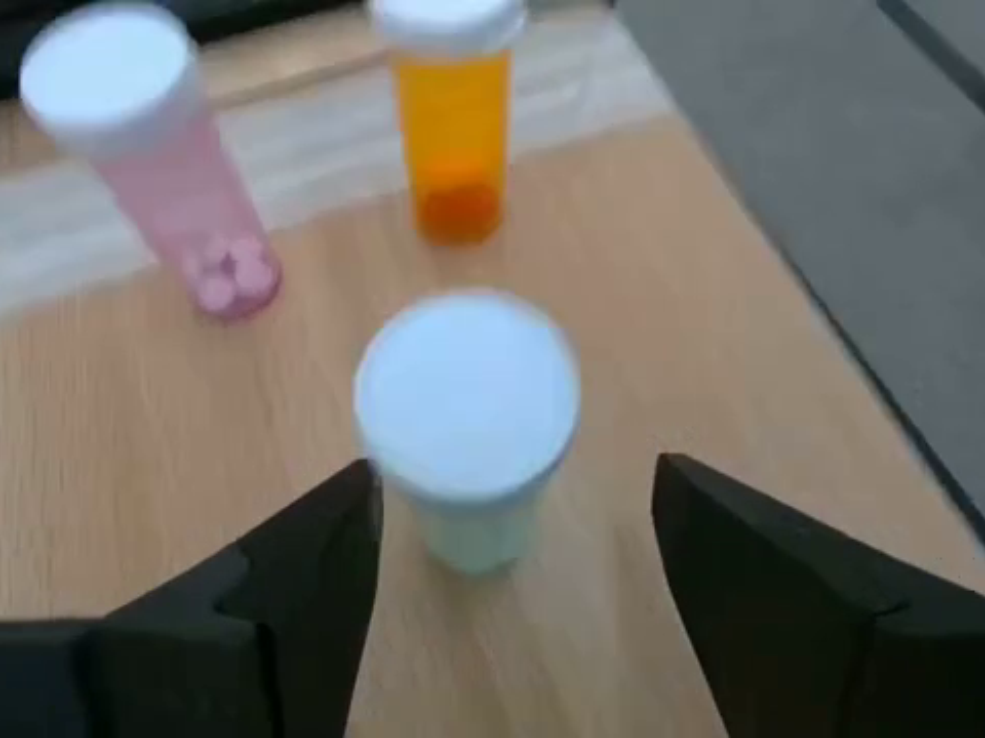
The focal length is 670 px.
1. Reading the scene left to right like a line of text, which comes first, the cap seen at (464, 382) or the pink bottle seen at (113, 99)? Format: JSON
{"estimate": "the pink bottle"}
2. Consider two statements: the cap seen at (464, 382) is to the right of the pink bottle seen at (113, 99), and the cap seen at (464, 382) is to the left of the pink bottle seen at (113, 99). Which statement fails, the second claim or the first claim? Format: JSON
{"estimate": "the second claim"}
